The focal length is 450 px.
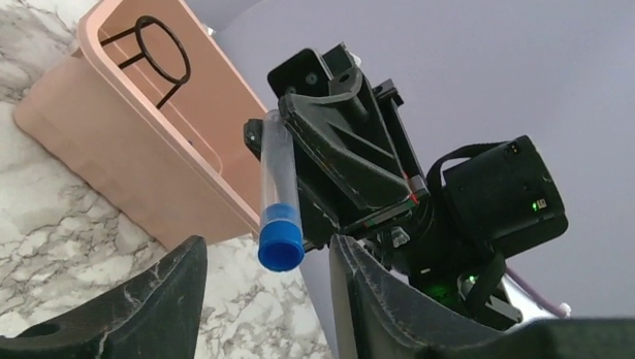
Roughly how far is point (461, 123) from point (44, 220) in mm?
649

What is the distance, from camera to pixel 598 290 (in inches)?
28.06

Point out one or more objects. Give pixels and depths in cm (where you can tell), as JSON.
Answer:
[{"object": "peach plastic bin", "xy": [119, 142], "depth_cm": 41.9}, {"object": "black wire ring stand", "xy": [162, 51]}]

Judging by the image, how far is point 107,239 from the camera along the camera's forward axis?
1.541 feet

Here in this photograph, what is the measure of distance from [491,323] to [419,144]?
52.4cm

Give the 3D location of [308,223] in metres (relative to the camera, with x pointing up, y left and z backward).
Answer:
(-0.022, 0.005, -0.225)

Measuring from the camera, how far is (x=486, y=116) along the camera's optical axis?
0.775 m

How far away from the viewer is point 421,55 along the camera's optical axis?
81.4 cm

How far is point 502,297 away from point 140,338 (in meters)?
0.327

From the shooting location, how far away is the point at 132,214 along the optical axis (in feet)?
1.640

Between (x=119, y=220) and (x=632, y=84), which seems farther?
(x=632, y=84)

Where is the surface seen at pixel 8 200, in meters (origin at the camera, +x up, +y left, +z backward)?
(-0.019, 0.278, -0.383)

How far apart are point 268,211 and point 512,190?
0.646 feet

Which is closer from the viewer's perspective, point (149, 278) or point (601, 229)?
point (149, 278)

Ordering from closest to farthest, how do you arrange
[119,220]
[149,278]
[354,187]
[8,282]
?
[149,278]
[354,187]
[8,282]
[119,220]

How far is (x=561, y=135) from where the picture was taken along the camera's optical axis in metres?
0.734

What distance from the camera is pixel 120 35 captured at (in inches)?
20.03

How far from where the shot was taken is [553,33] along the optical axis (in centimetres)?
73.7
